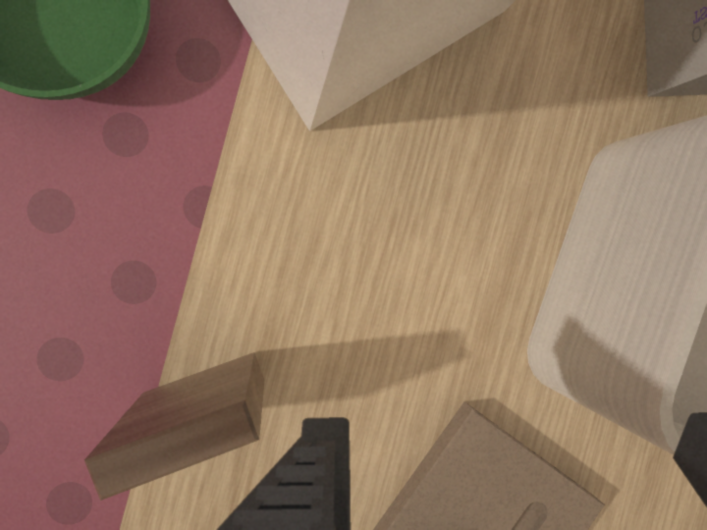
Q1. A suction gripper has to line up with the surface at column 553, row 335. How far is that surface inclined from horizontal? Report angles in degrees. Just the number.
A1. 90

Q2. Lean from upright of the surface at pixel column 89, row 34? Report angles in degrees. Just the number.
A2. 90

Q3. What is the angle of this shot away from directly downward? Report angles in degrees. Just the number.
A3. 9

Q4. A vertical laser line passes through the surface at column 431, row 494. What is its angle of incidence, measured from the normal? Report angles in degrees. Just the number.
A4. 0

